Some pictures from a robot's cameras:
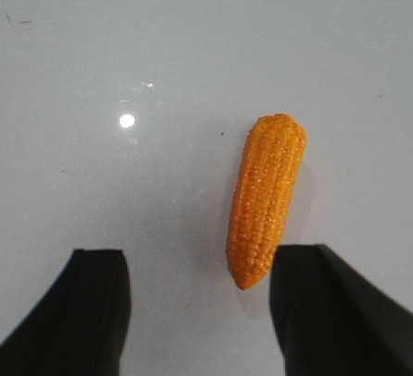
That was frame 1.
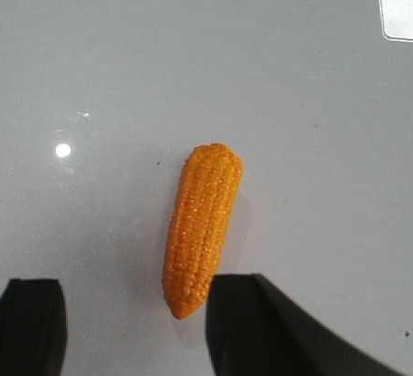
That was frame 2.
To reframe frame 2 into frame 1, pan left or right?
Left.
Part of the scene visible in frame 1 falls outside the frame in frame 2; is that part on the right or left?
Left.
